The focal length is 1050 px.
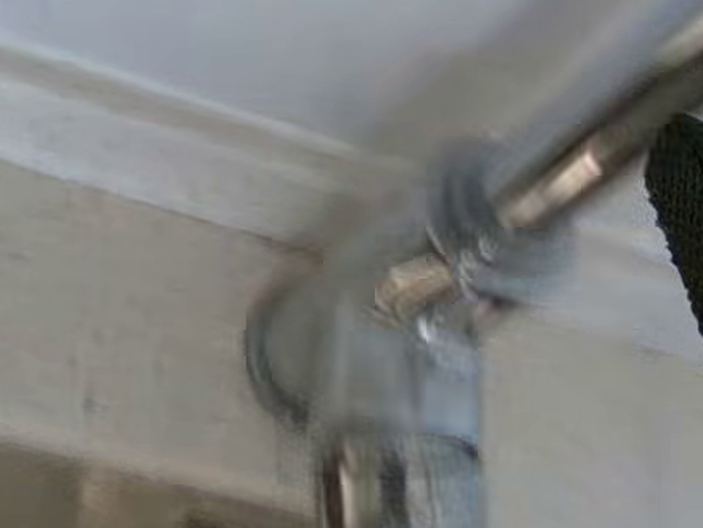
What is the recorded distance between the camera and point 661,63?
0.673 ft

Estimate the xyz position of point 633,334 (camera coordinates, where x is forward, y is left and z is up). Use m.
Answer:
(0.420, -0.102, -0.026)

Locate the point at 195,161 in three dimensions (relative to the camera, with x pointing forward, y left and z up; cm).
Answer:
(33.4, 5.2, 3.3)

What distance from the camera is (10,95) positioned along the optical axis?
30.8 centimetres

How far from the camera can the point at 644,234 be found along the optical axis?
37.4 centimetres

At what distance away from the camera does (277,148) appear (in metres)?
0.333

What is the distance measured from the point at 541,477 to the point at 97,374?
15.8 centimetres

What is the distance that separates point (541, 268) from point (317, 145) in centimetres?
10.0

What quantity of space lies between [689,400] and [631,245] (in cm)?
8.2

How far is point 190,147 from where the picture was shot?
1.081ft

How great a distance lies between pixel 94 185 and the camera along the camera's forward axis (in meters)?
0.340

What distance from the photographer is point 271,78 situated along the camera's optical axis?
0.311 meters

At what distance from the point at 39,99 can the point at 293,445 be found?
136 mm

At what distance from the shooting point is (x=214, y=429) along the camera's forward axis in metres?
0.328

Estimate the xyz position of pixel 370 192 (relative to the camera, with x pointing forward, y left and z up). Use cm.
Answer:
(34.8, -0.4, 2.4)

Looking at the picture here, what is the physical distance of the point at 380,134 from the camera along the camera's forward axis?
0.335 metres
